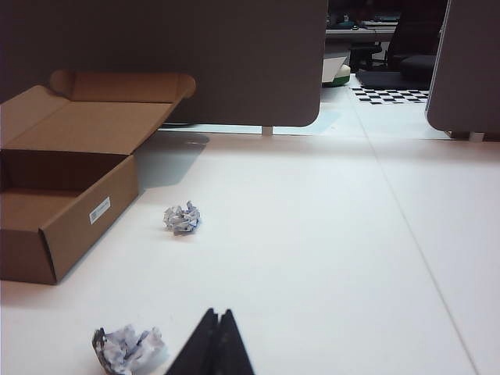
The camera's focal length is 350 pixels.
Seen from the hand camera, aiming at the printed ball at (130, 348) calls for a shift down.
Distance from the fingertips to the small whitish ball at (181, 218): 32.2 centimeters.
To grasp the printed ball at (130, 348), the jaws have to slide left.
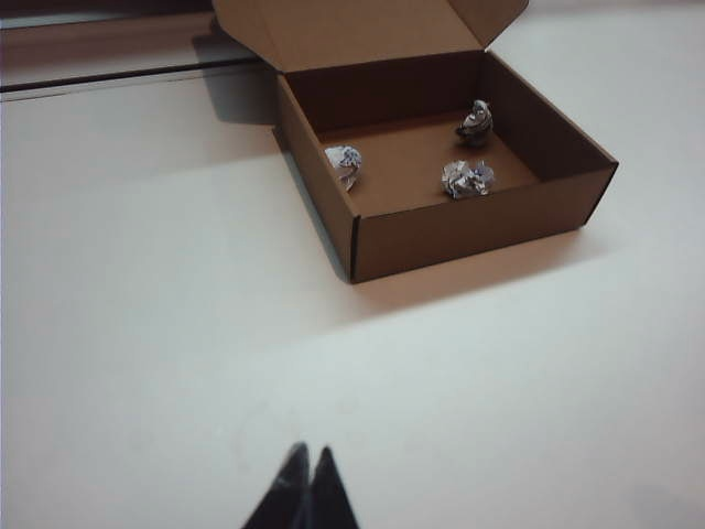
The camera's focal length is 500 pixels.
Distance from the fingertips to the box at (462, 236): 27.9 centimeters.
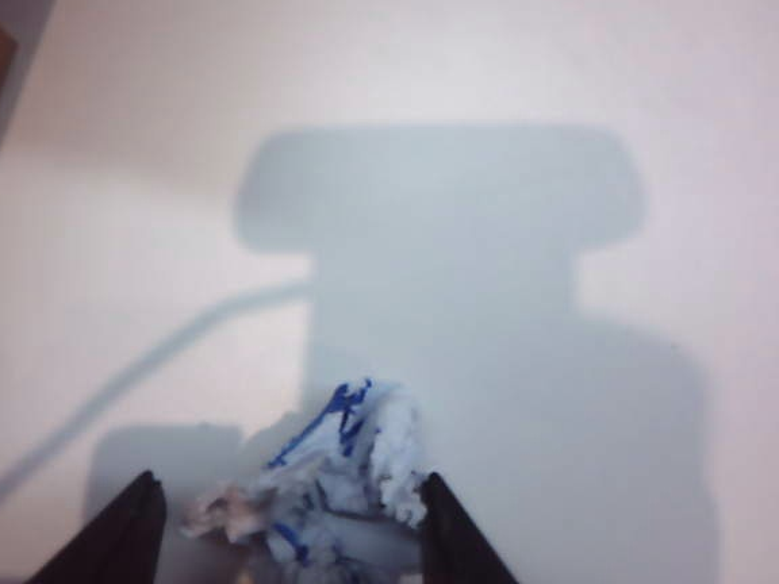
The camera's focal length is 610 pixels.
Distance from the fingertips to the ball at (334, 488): 1.6 centimeters.
